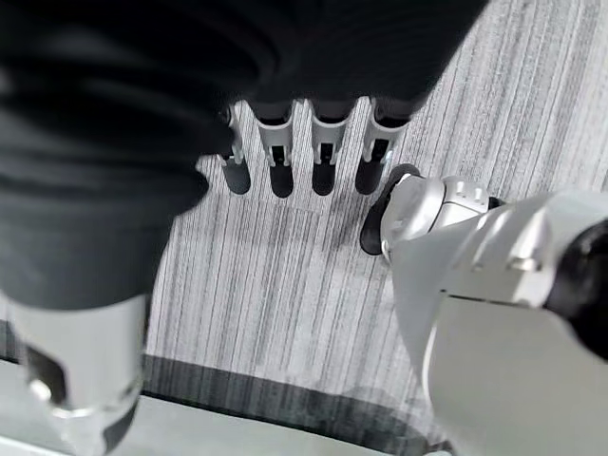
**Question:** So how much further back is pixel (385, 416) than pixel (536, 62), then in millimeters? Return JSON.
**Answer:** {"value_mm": 136}

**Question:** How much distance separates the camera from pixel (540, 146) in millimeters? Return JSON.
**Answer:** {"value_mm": 537}

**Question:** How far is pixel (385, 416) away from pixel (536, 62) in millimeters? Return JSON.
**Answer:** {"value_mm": 735}

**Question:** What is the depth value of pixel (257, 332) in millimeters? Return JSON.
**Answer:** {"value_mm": 637}

